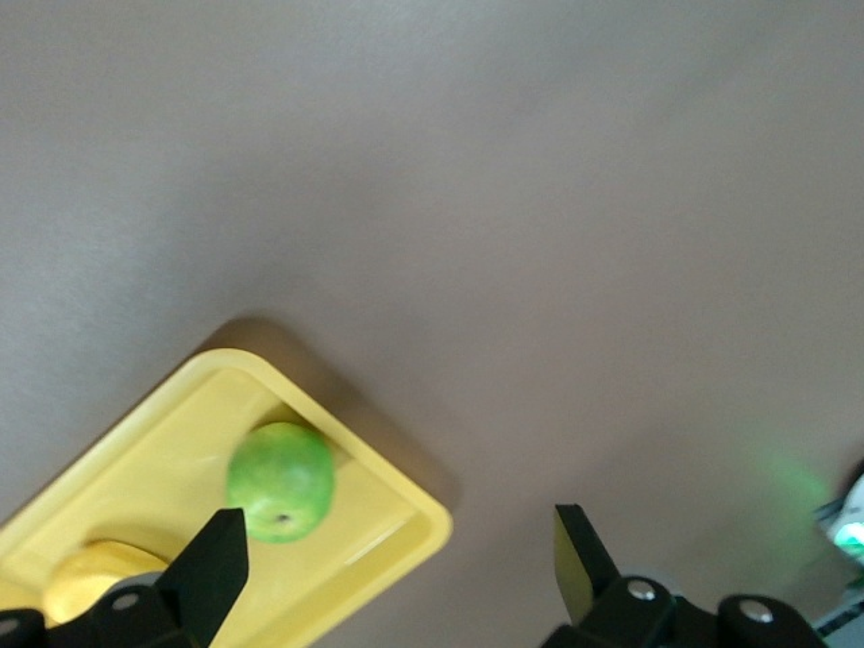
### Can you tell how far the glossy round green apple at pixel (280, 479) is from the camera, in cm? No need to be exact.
That's 35 cm.

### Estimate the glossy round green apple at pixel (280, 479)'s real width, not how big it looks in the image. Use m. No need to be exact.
I'd say 0.07 m.

